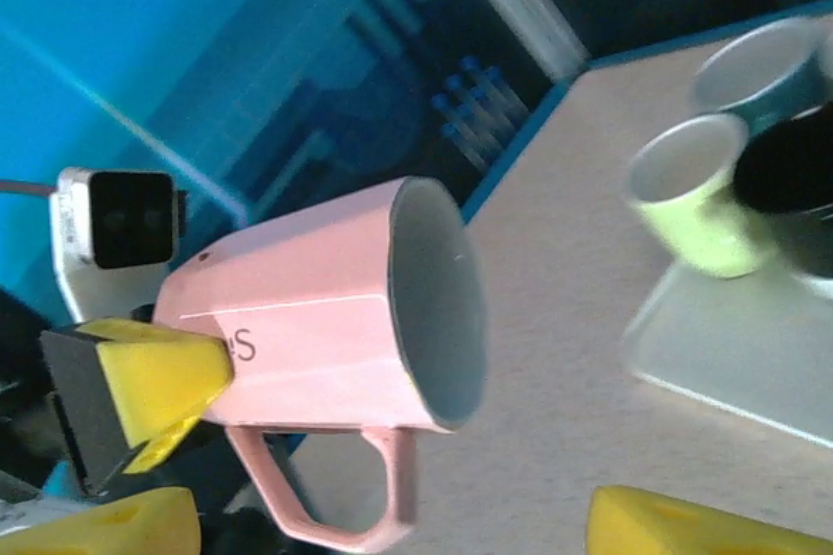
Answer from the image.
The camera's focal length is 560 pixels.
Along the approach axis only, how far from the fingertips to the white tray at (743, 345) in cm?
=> Roughly 26.4cm.
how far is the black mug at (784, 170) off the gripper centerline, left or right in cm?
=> 25.0cm right.
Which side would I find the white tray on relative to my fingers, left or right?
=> Right.
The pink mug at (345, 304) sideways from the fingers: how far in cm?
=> 1.2cm left.
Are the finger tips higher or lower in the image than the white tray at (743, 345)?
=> Lower.
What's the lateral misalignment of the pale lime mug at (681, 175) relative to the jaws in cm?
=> 22.1cm right.
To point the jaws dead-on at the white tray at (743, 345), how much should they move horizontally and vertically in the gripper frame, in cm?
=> 24.8cm right, 11.9cm down.
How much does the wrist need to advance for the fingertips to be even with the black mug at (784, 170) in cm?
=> Roughly 28.2cm.
